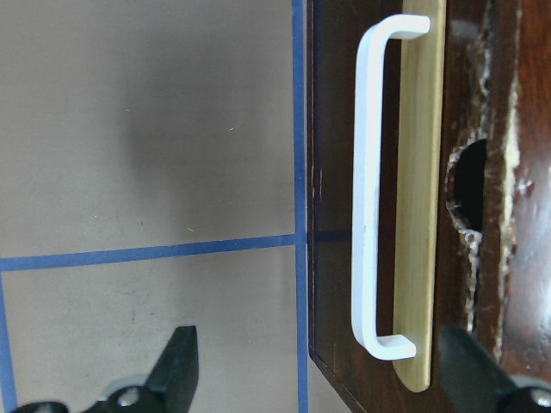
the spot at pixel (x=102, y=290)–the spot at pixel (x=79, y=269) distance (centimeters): 2.4
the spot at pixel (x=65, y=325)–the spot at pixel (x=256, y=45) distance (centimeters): 27.3
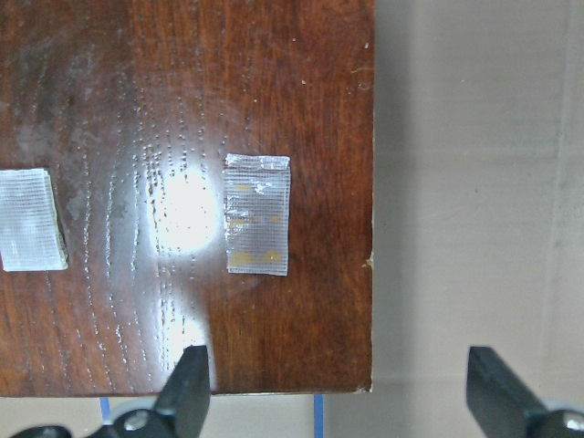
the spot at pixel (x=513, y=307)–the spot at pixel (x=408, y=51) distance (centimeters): 27.3
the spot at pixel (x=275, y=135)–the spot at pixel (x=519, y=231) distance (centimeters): 31.3
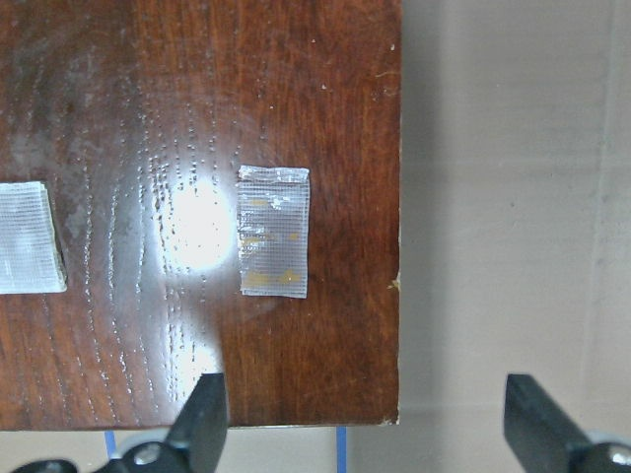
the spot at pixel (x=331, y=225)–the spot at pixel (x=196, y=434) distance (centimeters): 11.8
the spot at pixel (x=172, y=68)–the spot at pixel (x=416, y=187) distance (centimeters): 25.2
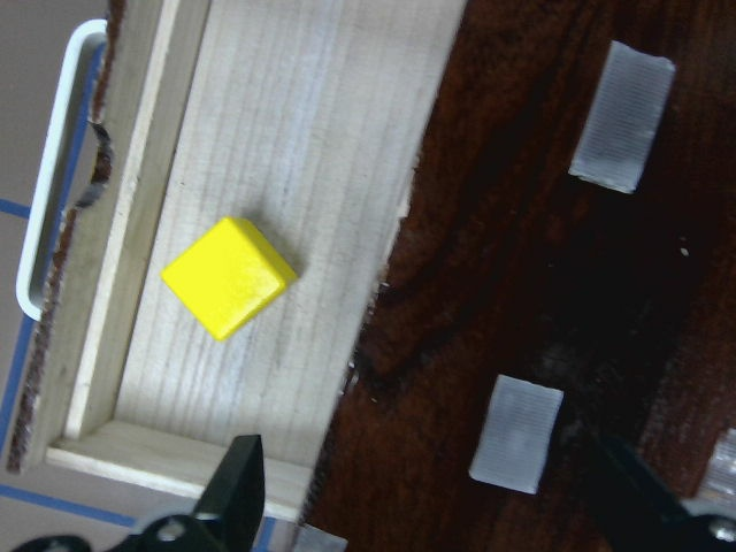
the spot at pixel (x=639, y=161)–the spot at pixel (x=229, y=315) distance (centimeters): 21.0
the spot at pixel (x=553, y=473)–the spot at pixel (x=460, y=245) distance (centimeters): 11.9
